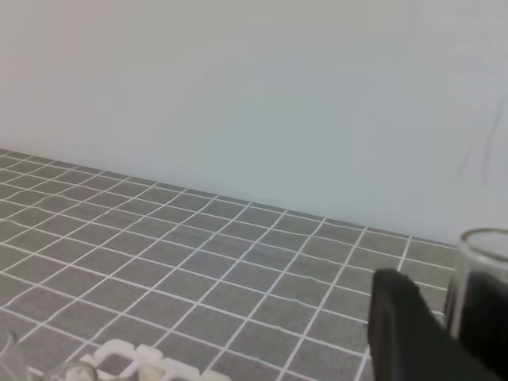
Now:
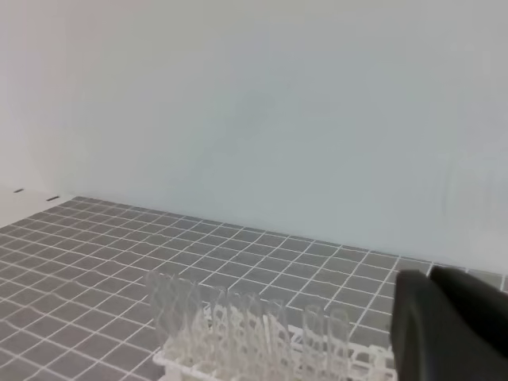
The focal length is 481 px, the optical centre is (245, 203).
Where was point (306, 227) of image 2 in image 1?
[276, 191]
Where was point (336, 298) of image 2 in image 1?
[324, 306]
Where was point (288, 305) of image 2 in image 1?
[250, 318]
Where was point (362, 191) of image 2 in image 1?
[362, 141]
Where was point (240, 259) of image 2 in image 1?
[180, 237]
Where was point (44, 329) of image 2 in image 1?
out of view
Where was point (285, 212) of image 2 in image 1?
[246, 169]
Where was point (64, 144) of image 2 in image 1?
out of view
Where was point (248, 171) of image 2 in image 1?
[195, 108]
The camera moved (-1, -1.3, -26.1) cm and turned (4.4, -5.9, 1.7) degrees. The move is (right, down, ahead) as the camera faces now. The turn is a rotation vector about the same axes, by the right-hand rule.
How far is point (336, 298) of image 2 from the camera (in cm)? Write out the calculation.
Match in image 1: (324, 306)
Lens distortion: small
With the camera's turn undone = (324, 306) rotated by (-4.4, 5.9, -1.7) degrees = (382, 345)
Disparity in y = 345 - 298 = 47 px
Pixels from centre = 345 - 203 = 142 px
Depth = (focal length * move down - pixels from centre * move ahead) / disparity = (481 * (-1.3) - 142 * (-26.1)) / 47 = (-625.3 - (-3706.2)) / 47 = 3080.9 / 47 = 65.6 cm
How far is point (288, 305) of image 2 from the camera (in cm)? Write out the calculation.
Match in image 1: (250, 318)
Lens distortion: small
With the camera's turn undone = (250, 318) rotated by (-4.4, 5.9, -1.7) degrees = (305, 358)
Disparity in y = 358 - 305 = 53 px
Pixels from centre = 358 - 203 = 155 px
Depth = (focal length * move down - pixels from centre * move ahead) / disparity = (481 * (-1.3) - 155 * (-26.1)) / 53 = (-625.3 - (-4045.5)) / 53 = 3420.2 / 53 = 64.5 cm
